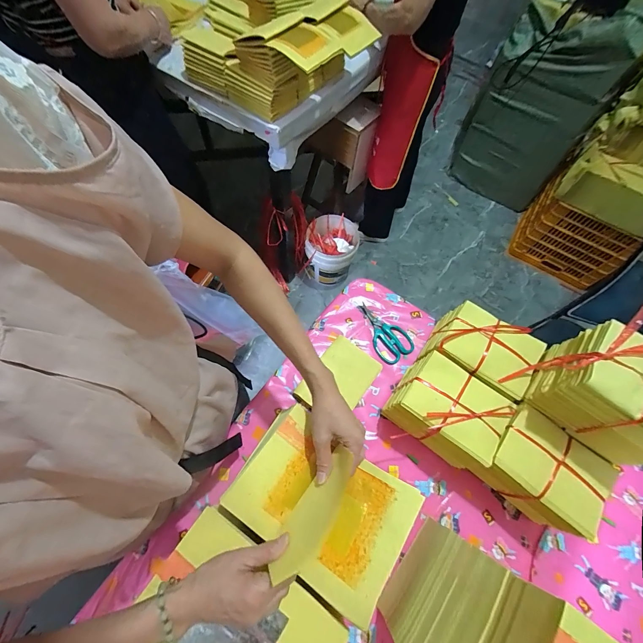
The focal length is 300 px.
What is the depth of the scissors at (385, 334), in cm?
68.6
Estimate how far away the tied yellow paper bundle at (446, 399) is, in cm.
54.8
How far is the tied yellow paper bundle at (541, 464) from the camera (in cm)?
52.2
